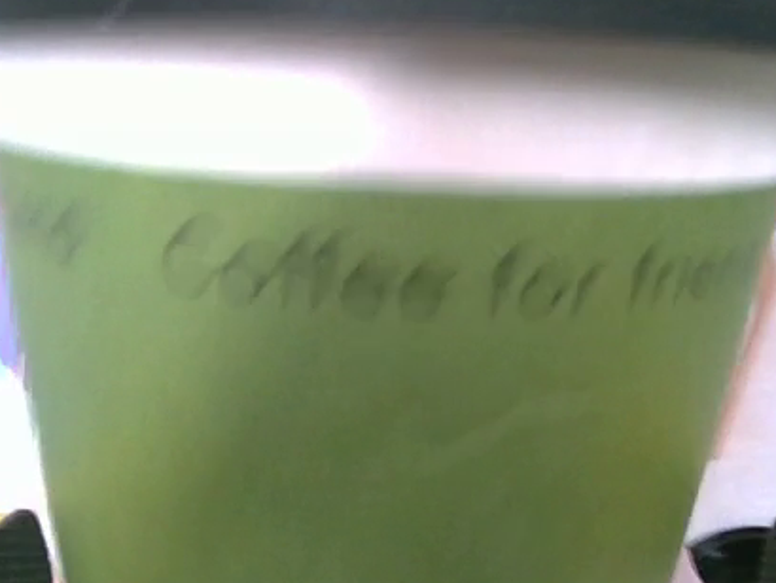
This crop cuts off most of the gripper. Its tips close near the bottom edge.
In the camera's picture, would you move the gripper up or down to point at the green paper cup located at <373, 445>?

up

What's the horizontal offset of the green paper cup located at <373, 445> from the tool tip in this view in millimeters?

3 mm to the left

